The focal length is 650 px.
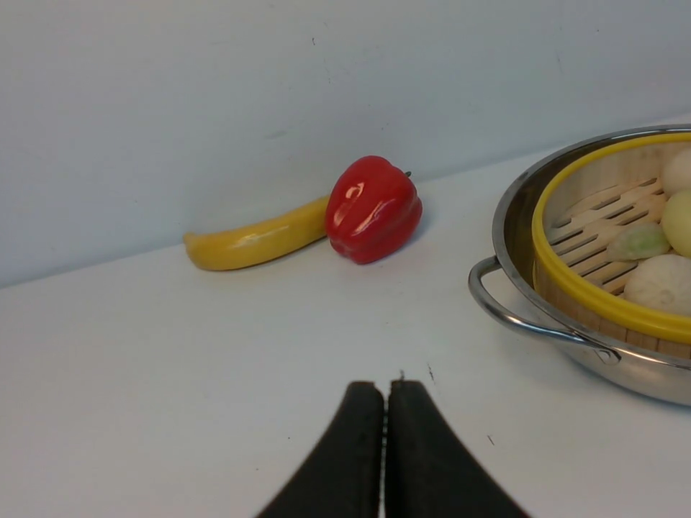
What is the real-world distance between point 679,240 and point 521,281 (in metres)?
0.118

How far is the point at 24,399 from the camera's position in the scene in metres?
0.518

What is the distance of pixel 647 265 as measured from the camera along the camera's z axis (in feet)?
1.308

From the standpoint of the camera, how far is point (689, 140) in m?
0.500

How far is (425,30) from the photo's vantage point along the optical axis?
1.959 ft

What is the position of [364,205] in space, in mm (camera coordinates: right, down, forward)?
(17, -46, 560)

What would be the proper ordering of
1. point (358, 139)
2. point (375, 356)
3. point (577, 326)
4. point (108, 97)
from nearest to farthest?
1. point (577, 326)
2. point (375, 356)
3. point (108, 97)
4. point (358, 139)

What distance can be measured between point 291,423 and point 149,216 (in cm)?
29.5

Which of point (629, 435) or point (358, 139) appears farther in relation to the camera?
point (358, 139)

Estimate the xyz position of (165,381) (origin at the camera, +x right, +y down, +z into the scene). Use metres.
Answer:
(-0.138, 0.095, 0.506)

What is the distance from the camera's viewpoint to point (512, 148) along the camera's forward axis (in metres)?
0.688

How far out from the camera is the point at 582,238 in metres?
0.489

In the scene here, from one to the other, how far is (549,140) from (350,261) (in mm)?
270

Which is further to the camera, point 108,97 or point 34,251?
point 34,251

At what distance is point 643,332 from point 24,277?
57.0 cm

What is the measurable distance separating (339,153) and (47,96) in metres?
0.261

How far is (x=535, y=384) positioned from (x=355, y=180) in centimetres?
23.8

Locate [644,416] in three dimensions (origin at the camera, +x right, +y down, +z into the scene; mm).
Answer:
(188, 100, 402)

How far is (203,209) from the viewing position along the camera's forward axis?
0.655 m

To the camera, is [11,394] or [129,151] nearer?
[11,394]

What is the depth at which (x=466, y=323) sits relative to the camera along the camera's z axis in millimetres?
498

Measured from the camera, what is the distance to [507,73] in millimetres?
637

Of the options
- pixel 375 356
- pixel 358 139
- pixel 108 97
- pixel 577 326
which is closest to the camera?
pixel 577 326
